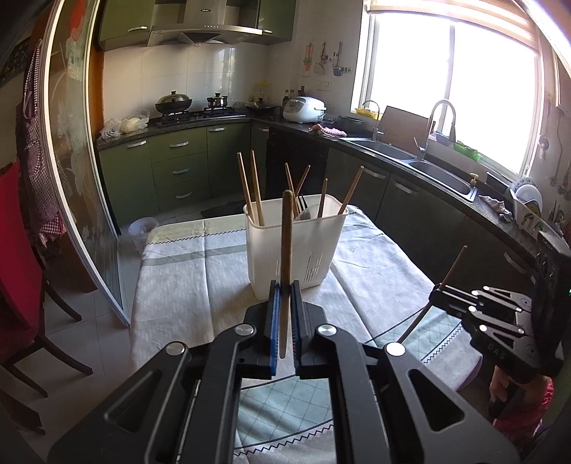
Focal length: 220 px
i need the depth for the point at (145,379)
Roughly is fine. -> 5 centimetres.
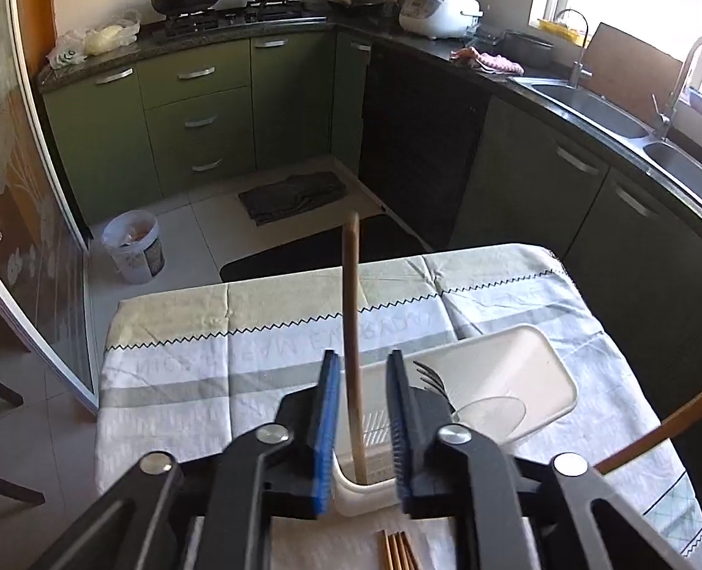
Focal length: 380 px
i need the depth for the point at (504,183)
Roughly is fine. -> 99 centimetres.
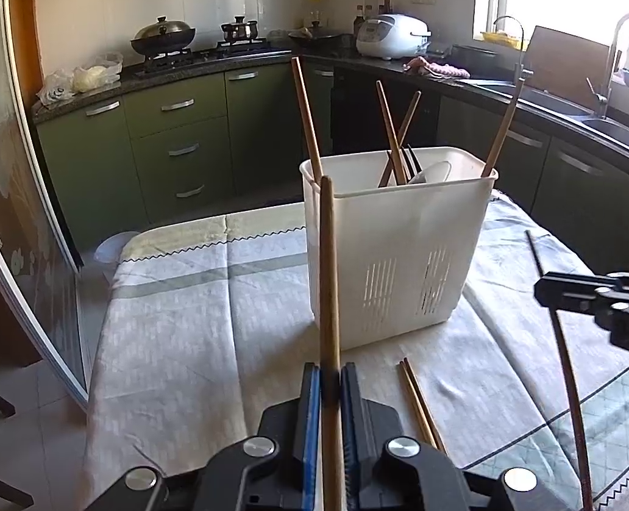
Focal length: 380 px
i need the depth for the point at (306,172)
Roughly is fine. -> 25 centimetres.
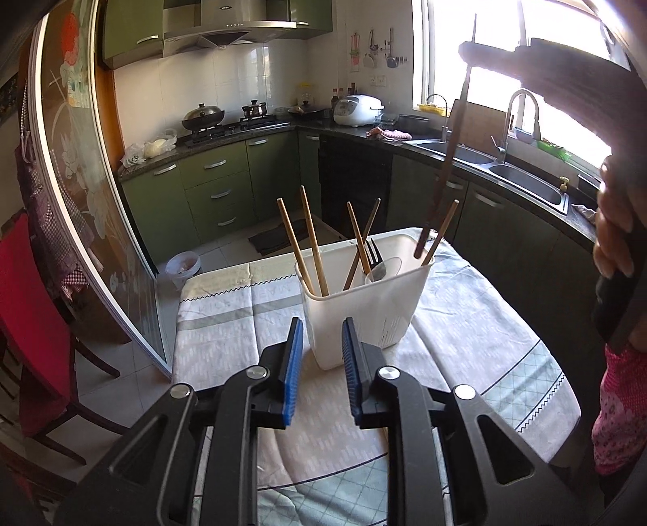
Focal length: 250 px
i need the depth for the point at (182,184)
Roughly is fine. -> 136 centimetres.
